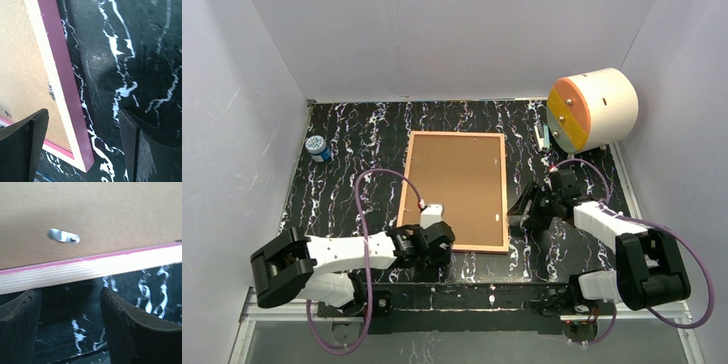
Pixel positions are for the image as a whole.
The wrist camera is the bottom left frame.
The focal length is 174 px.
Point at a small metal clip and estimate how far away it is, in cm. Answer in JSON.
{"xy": [63, 235], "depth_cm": 13.7}
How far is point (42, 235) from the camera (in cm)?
13.4
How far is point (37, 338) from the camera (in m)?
0.166
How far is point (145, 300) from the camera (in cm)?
17.9
